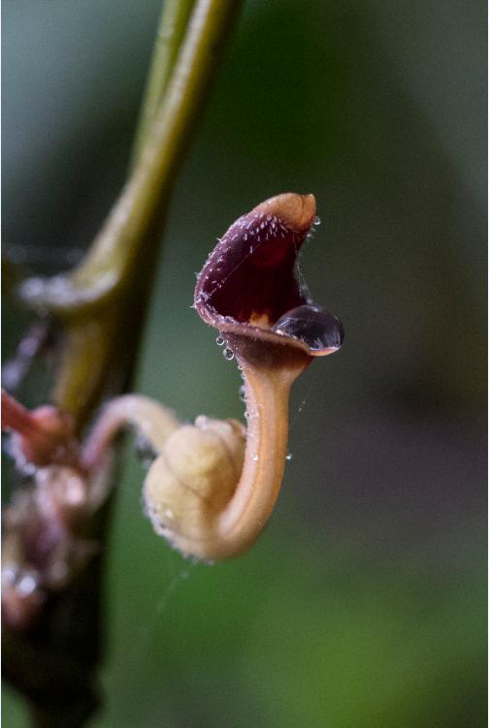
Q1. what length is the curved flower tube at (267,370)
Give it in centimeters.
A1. 2.1

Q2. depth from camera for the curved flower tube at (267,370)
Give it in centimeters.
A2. 7.2

